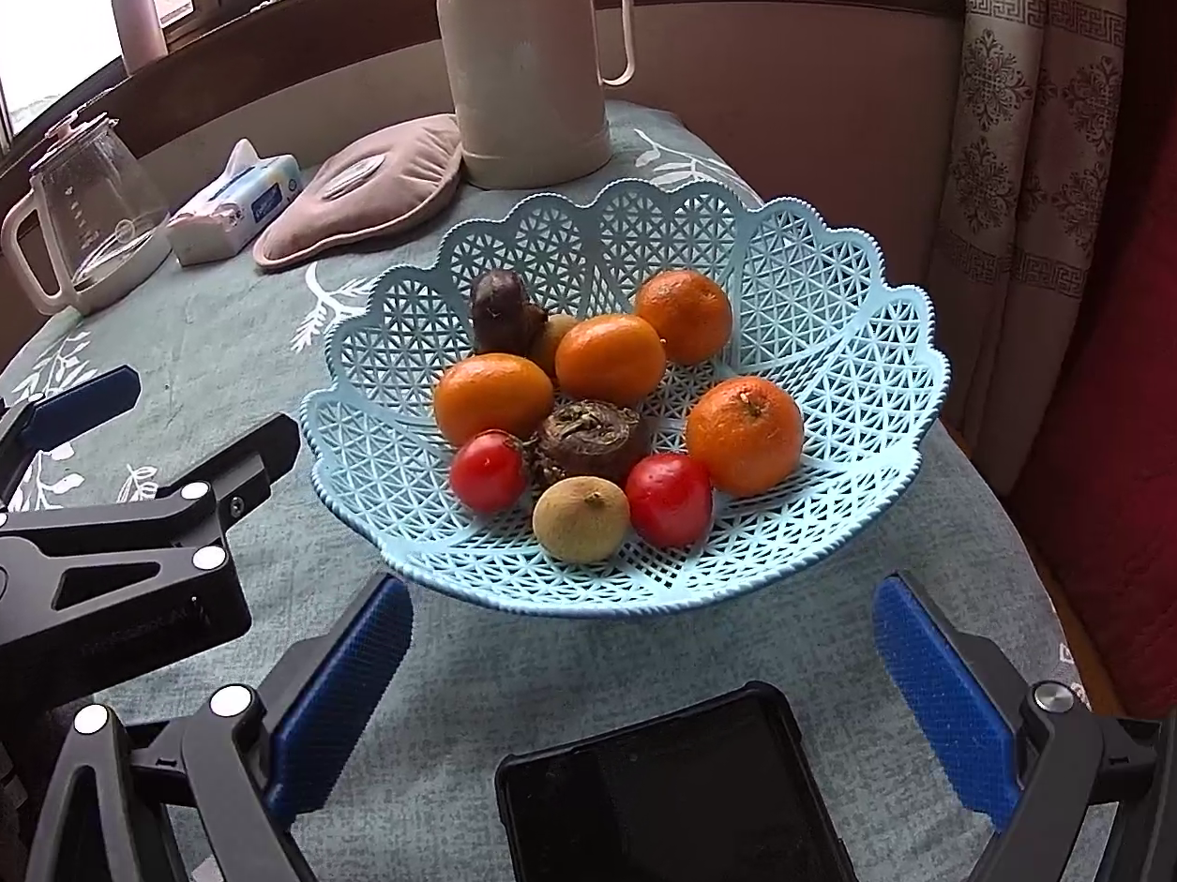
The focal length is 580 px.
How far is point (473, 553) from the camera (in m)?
0.163
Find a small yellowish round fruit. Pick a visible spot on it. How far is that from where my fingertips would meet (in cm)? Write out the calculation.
Where the fingertips would meet: pixel (642, 576), depth: about 12.9 cm
Small yellowish round fruit: pixel (583, 512), depth: about 16.2 cm
Ahead = object depth - fingertip depth = 16.2 - 12.9 = 3.3 cm
Right of the fingertips: about -1.6 cm
Down from the fingertips: about -1.0 cm
Total distance = sqrt(ahead^2 + right^2 + down^2) = sqrt(3.3^2 + (-1.6)^2 + (-1.0)^2) = 3.8 cm
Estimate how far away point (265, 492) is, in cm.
13.1
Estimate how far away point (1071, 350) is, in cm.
74.7
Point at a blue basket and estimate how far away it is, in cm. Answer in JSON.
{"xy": [822, 325], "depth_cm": 22.3}
